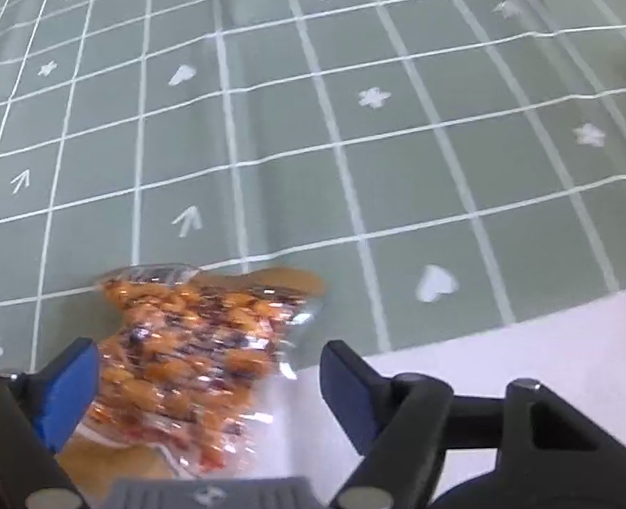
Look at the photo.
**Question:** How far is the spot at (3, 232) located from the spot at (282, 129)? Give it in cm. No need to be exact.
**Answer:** 15 centimeters

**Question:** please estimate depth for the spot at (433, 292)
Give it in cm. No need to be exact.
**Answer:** 19 centimeters

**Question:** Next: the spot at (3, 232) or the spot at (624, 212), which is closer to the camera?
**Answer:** The spot at (624, 212)

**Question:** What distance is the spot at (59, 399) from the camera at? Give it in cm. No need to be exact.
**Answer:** 10 centimeters

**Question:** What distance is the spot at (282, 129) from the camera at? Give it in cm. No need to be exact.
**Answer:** 24 centimeters

